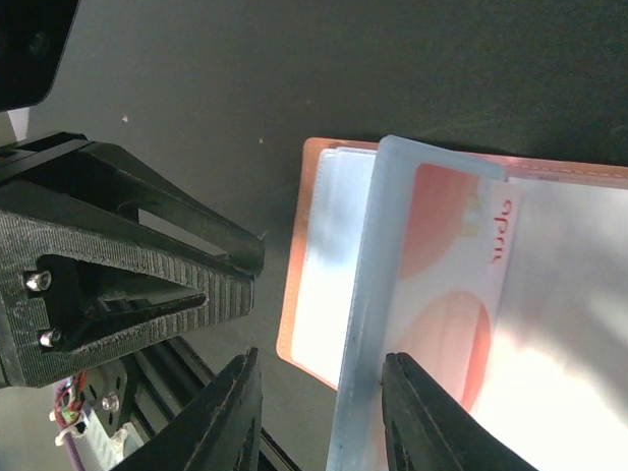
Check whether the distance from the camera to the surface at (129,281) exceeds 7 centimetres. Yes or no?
yes
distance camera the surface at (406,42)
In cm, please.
15.1
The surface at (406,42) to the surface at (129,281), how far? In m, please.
0.141
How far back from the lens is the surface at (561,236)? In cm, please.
11.3
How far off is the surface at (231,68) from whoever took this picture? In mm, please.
219
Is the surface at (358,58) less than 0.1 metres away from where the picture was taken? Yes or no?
no
